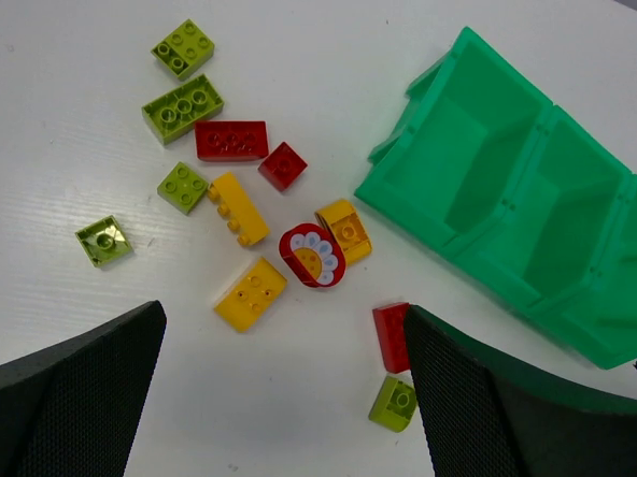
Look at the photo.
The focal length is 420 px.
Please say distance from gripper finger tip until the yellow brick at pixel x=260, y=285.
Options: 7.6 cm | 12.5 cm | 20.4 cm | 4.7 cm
20.4 cm
